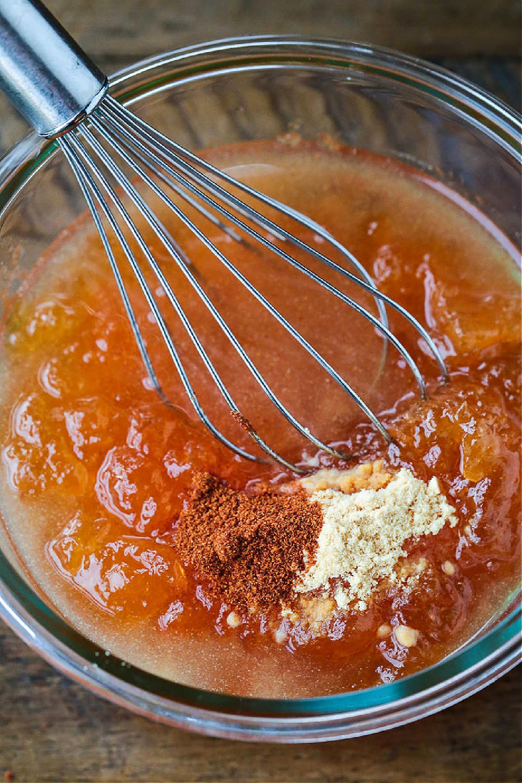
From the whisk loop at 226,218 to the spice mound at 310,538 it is 10cm.
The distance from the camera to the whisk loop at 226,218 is 33cm.
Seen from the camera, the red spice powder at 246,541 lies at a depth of 31cm.
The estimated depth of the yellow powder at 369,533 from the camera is 31cm.
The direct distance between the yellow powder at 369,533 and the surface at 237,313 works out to 8cm.
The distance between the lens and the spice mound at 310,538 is 31cm.
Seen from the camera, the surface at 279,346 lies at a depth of 34cm.
